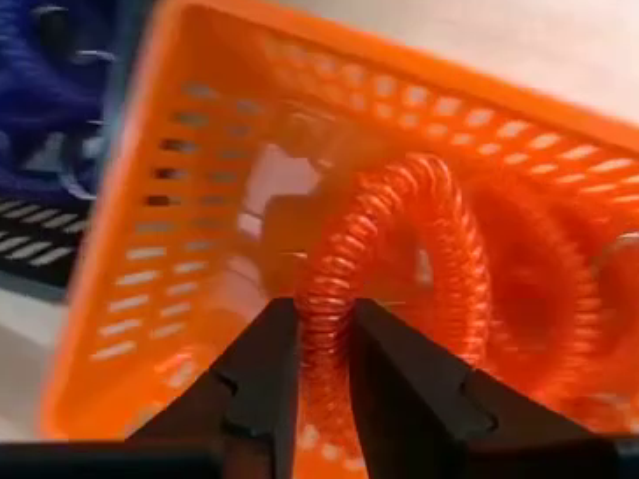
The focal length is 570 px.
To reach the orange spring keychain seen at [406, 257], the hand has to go right.
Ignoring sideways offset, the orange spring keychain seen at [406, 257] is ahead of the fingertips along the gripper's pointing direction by 4.0 centimetres.
